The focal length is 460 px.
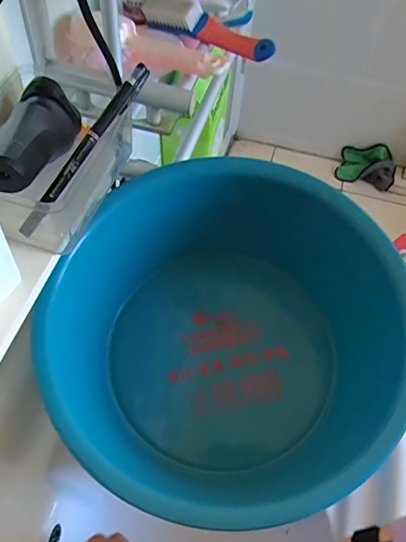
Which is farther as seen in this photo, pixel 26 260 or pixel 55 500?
pixel 55 500

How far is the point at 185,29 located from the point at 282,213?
222mm

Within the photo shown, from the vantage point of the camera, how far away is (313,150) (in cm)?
217.5

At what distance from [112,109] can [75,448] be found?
11.21 inches

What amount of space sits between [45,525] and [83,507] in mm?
48

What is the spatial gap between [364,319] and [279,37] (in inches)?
72.08

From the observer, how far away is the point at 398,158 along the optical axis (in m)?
2.192

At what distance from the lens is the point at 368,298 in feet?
1.710

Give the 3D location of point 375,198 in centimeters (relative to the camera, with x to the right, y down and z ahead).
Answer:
(79.6, -32.8, 219.8)

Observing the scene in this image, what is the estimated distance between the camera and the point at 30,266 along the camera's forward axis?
35.3 centimetres

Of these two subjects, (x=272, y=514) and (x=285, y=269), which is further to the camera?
(x=285, y=269)

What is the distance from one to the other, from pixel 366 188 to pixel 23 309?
207.1cm

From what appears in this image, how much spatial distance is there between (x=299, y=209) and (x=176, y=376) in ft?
0.802

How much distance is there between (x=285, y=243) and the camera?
0.591m

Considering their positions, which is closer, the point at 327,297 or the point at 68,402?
the point at 68,402

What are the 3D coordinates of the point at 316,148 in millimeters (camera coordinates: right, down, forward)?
(512, -550, 2170)

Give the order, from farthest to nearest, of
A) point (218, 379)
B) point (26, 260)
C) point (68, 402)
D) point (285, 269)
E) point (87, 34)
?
point (285, 269), point (218, 379), point (87, 34), point (68, 402), point (26, 260)

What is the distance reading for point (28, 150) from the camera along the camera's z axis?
0.317 metres

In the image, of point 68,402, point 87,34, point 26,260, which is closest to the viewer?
point 26,260

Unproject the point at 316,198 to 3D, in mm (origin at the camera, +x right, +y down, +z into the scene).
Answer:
(125, -79, 522)

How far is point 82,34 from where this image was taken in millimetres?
475

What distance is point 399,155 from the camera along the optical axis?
85.45 inches

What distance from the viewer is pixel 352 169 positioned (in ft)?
7.128
